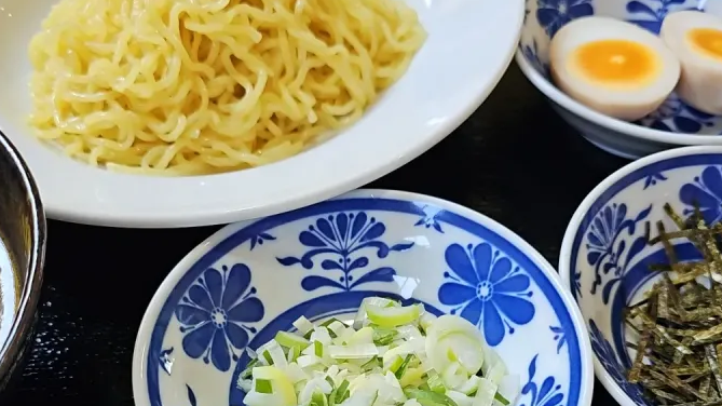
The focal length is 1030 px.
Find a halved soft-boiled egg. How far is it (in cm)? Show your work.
Location: (613, 66)
Endpoints: (550, 45), (675, 86)
Span in the image = √((675 − 550)² + (86 − 45)²) = 132 px
Physical span ≈ 4.5 cm
Distance from the camera = focal length × physical span ÷ span in the image = 1030 × 4.5 ÷ 132 = 35.1 cm
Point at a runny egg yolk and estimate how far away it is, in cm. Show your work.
Location: (617, 62)
Endpoints: (573, 58), (661, 66)
Span in the image = √((661 − 573)² + (66 − 58)²) = 88 px
Physical span ≈ 3.0 cm
Distance from the camera = focal length × physical span ÷ span in the image = 1030 × 3.0 ÷ 88 = 35.1 cm
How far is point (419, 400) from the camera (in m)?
0.267
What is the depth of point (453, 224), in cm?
29.8
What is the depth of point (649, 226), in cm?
31.3
